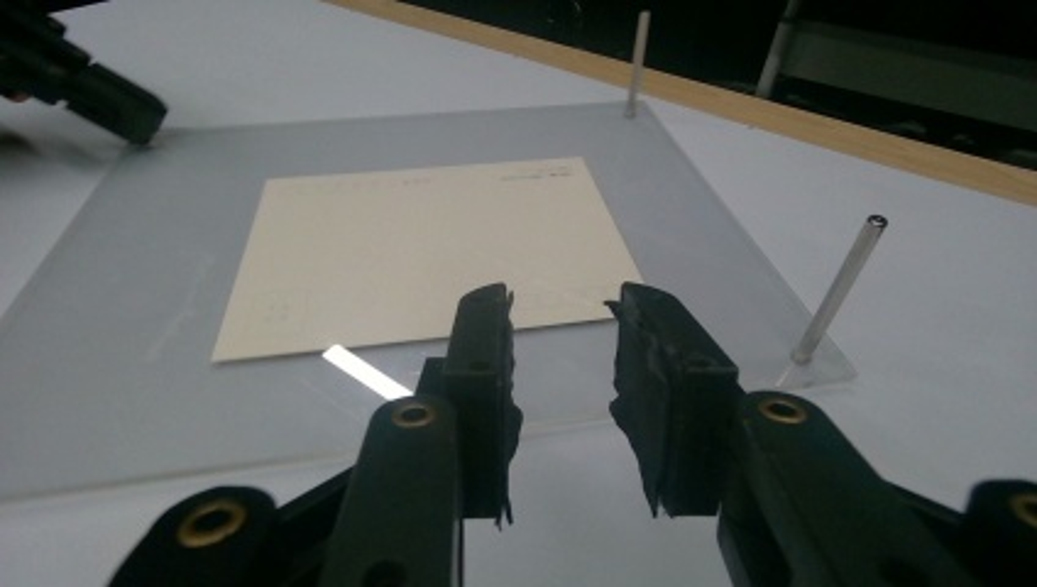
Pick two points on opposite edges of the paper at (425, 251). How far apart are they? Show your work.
Physical size ≈ 18.2 cm
Edges: (241, 271), (616, 232)
Size in pixels = sqrt((616 - 241)^2 + (271 - 232)^2) = 377 px
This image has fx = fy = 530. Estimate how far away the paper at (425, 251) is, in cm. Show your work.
Distance = focal length * physical size / size in pixels = 530 * 18.2 / 377 = 25.6 cm
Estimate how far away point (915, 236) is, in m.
0.281
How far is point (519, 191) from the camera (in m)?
0.299
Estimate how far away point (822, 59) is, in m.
1.459
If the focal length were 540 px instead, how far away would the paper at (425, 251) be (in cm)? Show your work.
Distance = focal length * physical size / size in pixels = 540 * 18.2 / 377 = 26.1 cm
